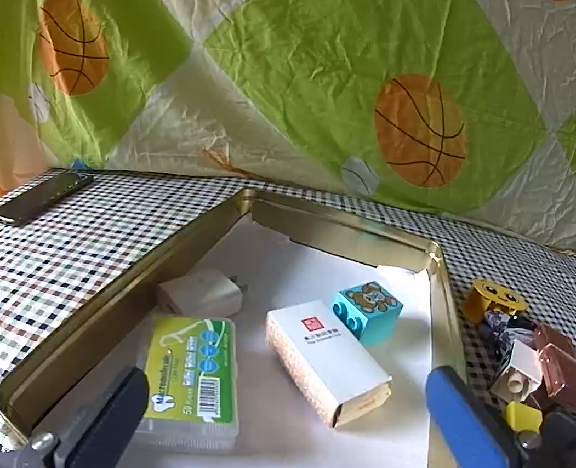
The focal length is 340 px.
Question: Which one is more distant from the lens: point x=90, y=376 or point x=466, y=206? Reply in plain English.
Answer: Point x=466, y=206 is the more distant one.

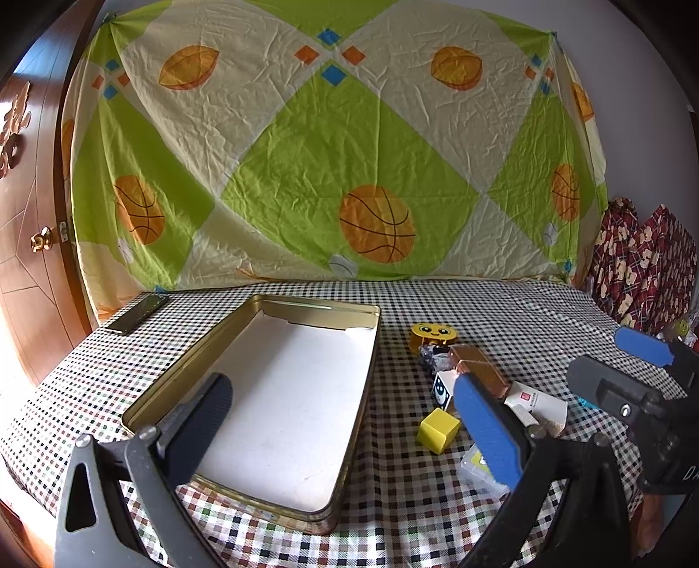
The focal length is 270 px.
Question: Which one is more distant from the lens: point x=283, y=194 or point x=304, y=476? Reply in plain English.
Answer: Point x=283, y=194 is the more distant one.

